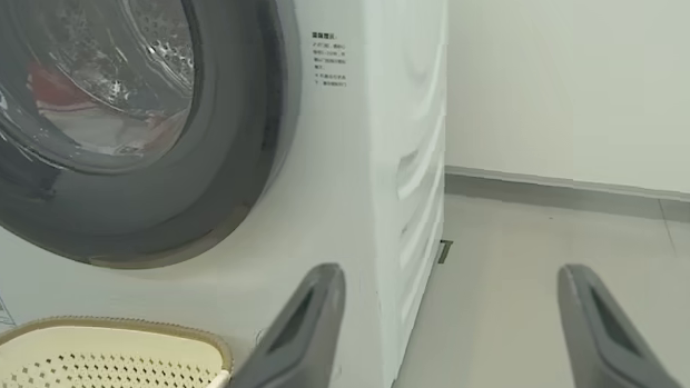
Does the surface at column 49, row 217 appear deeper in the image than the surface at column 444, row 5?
no
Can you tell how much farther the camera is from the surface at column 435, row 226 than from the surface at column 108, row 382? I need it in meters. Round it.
The depth gap between the surface at column 108, row 382 and the farther surface at column 435, row 226 is 0.20 metres.
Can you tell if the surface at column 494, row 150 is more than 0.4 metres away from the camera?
yes
